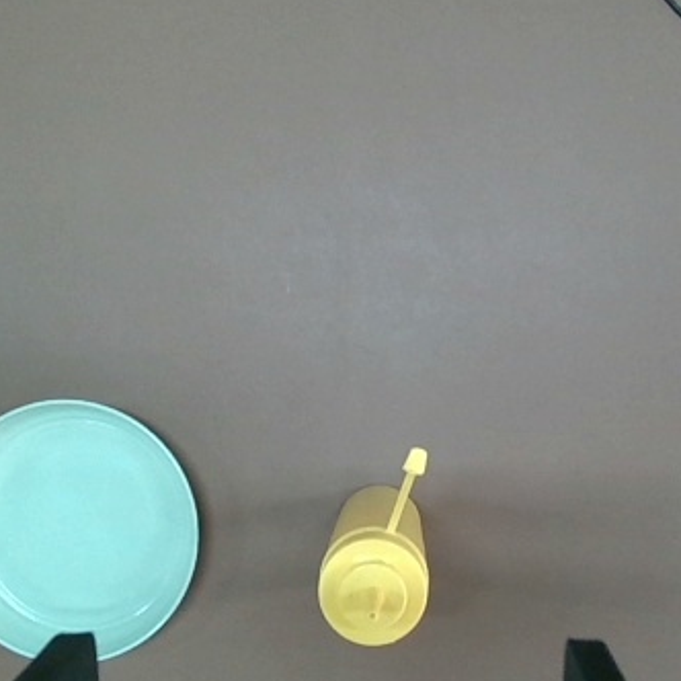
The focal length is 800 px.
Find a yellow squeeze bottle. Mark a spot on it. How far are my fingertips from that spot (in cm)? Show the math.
Where the fingertips would meet: pixel (338, 659), depth ≈ 16.4 cm
Yellow squeeze bottle: pixel (374, 581), depth ≈ 43.4 cm
Ahead = object depth - fingertip depth = 43.4 - 16.4 = 27.0 cm
Right of the fingertips ≈ 0.2 cm
Down from the fingertips ≈ 5.6 cm
Total distance = sqrt(ahead^2 + right^2 + down^2) = sqrt(27.0^2 + 0.2^2 + 5.6^2) = 27.6 cm
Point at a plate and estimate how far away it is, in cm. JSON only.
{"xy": [68, 519], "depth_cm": 60.7}
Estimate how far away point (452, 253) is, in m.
0.600
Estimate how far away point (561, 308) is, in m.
0.598
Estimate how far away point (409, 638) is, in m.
0.609
